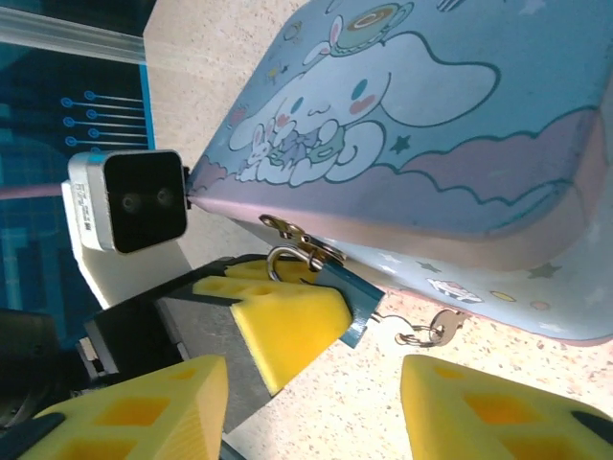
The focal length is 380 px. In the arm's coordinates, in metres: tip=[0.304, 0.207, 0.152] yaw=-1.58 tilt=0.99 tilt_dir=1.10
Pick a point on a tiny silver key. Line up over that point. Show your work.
Tiny silver key: pixel (446, 325)
Spot straight below the gripper: (554, 291)
Gap right in the image ≈ -0.058 m
Gap up in the image ≈ -0.031 m
Image right, in the arm's axes = (cos(yaw), sin(yaw)) = (cos(-1.58), sin(-1.58)) = (-0.009, -1.000)
Image up, in the arm's axes = (-sin(yaw), cos(yaw)) = (1.000, -0.009)
Move = gap right × image right + gap up × image up = -0.058 × (-0.009, -1.000) + (-0.031) × (1.000, -0.009) = (-0.030, 0.058) m
Target = tip + move = (0.304, 0.207) + (-0.030, 0.058) = (0.274, 0.265) m
Length of the move = √((-0.030)² + 0.058²) = 0.065 m
Already lined up (within 0.02 m)? 0.065 ≥ 0.02, so no
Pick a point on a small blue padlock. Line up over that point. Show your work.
Small blue padlock: pixel (362, 295)
Spot straight below the gripper: (554, 291)
Gap right in the image ≈ -0.021 m
Gap up in the image ≈ 0.010 m
Image right, in the arm's axes = (cos(yaw), sin(yaw)) = (cos(-1.58), sin(-1.58)) = (-0.009, -1.000)
Image up, in the arm's axes = (-sin(yaw), cos(yaw)) = (1.000, -0.009)
Move = gap right × image right + gap up × image up = -0.021 × (-0.009, -1.000) + 0.010 × (1.000, -0.009) = (0.010, 0.021) m
Target = tip + move = (0.304, 0.207) + (0.010, 0.021) = (0.314, 0.228) m
Length of the move = √(0.010² + 0.021²) = 0.023 m
Already lined up (within 0.02 m)? 0.023 ≥ 0.02, so no
